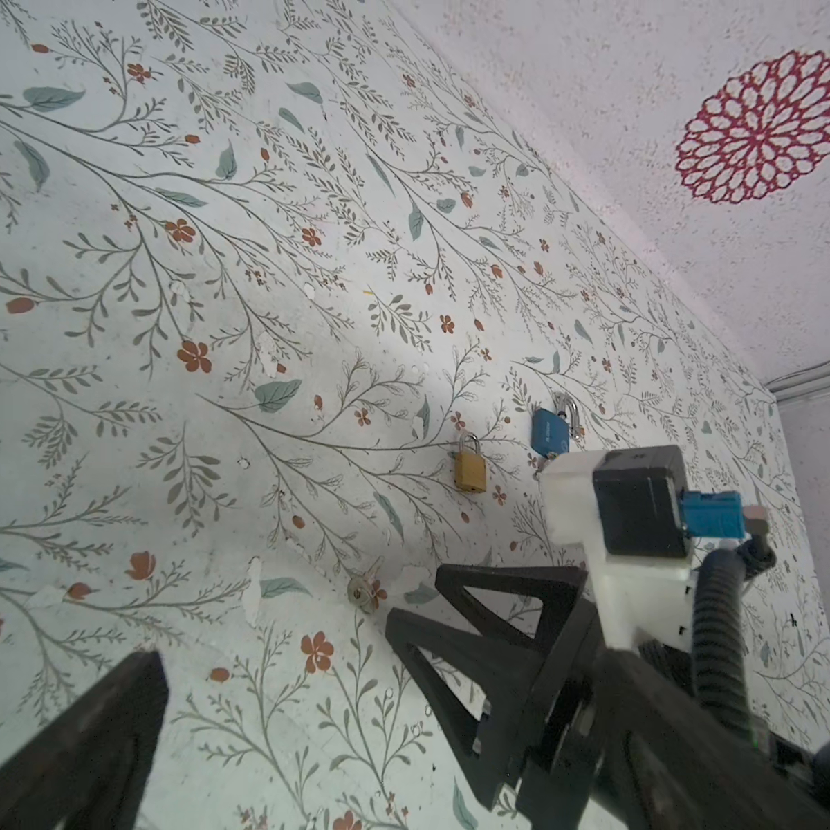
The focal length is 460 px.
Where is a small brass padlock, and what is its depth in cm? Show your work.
Location: (469, 471)
Edges: (470, 433), (470, 492)
Span in pixels = 492 - 433 = 59 px
True span ≈ 4.7 cm
Depth = focal length * true span / span in pixels = 460 * 4.7 / 59 = 36.6 cm
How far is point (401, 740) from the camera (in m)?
0.258
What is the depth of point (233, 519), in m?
0.244
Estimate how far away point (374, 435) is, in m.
0.311
